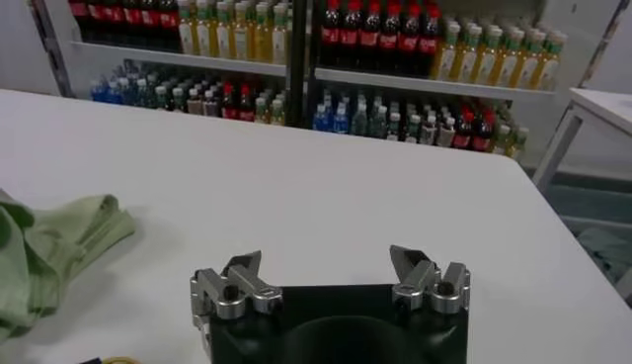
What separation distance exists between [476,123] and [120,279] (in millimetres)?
1299

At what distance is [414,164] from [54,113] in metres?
0.642

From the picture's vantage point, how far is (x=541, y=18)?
4.390 feet

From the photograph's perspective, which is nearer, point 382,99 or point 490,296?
point 490,296

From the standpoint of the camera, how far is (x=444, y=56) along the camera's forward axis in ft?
3.835

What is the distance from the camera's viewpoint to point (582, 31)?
3.509 feet

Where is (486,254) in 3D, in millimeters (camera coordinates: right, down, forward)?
(193, 79, 376)

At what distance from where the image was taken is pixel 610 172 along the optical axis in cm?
194.5

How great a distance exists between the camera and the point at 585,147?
1.881 metres

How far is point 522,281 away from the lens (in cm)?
34.8

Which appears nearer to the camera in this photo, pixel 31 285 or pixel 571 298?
pixel 31 285

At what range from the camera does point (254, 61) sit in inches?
49.81

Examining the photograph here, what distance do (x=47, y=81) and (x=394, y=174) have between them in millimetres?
2496

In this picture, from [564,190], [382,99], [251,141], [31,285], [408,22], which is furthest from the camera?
[564,190]

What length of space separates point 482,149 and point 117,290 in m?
1.324

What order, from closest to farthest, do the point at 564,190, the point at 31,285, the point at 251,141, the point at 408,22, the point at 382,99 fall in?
the point at 31,285
the point at 251,141
the point at 408,22
the point at 382,99
the point at 564,190

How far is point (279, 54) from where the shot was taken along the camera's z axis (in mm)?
1233

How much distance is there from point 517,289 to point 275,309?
0.988ft

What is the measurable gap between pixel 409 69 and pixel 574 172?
1.461 meters

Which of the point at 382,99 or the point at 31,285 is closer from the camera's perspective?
the point at 31,285

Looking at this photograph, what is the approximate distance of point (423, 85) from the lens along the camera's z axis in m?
1.200

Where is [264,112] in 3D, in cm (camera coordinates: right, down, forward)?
(-22.9, -30.3, 135.0)

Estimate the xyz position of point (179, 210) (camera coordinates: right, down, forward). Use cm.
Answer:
(-17.1, 2.9, 39.8)
